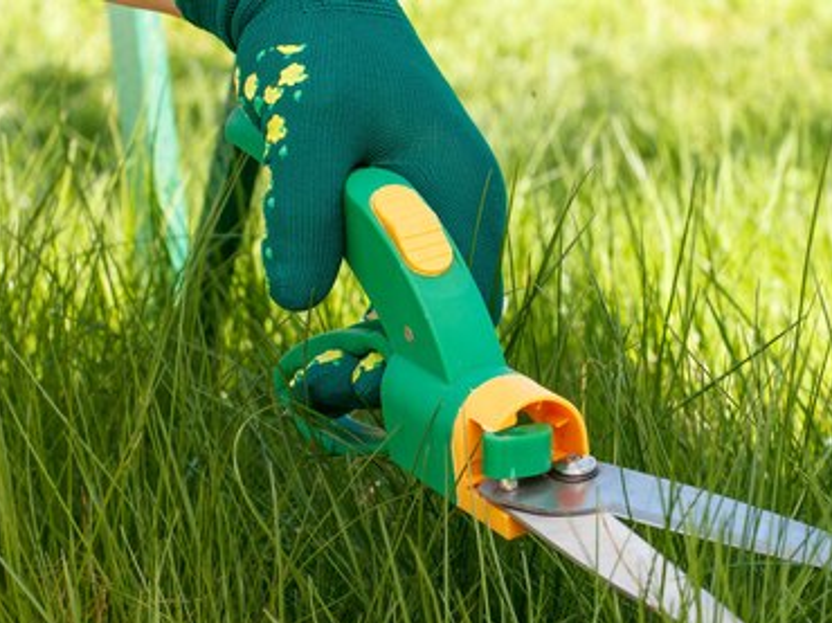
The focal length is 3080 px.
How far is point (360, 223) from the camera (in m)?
1.026
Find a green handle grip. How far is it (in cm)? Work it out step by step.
Pixel: (410, 324)
Edge pixels: (356, 172), (450, 495)
Size in the image = sqrt((450 - 356)^2 + (495 - 172)^2) = 336 px
Actual size: about 11.1 cm
Distance from the camera = focal length * actual size / size in the image = 3080 * 11.1 / 336 = 101.8 cm
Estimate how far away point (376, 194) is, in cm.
102.0
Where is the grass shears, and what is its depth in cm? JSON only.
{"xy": [518, 428], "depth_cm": 98.5}
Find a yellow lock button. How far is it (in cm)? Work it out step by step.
Pixel: (412, 230)
Edge pixels: (381, 187), (444, 273)
Size in the image = sqrt((444 - 381)^2 + (273 - 187)^2) = 107 px
Actual size: about 3.5 cm
Distance from the camera = focal length * actual size / size in the image = 3080 * 3.5 / 107 = 100.7 cm
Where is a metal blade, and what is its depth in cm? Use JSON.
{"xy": [716, 525], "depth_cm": 99.5}
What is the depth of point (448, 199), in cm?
107.1
